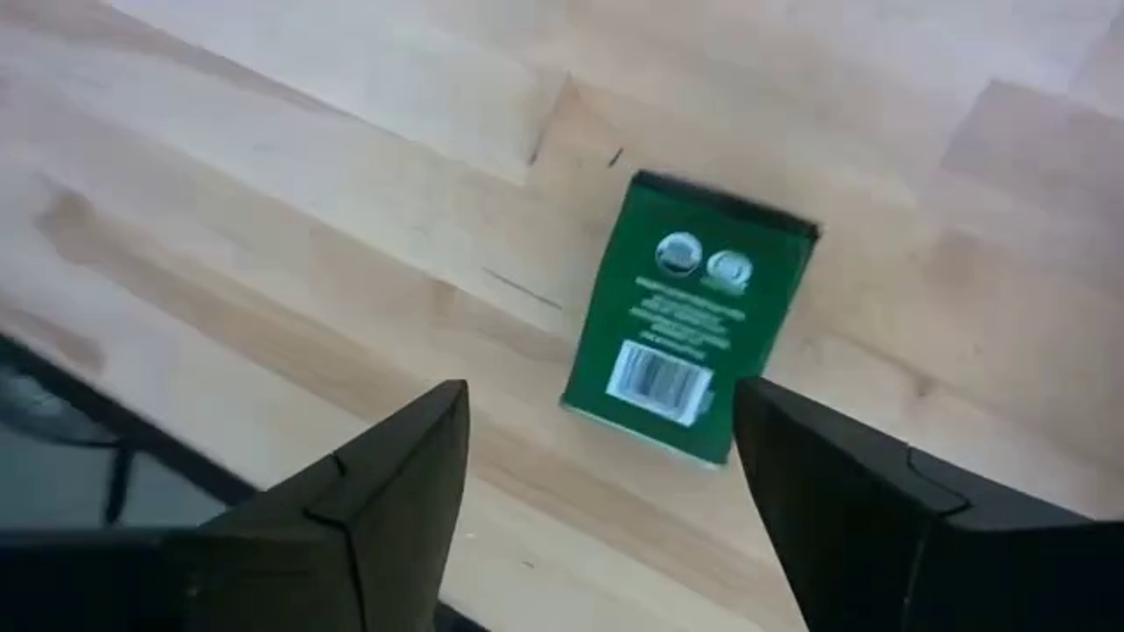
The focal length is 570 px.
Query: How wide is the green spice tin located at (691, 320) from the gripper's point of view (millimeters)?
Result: 57mm
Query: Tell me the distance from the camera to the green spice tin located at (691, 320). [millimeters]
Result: 175mm
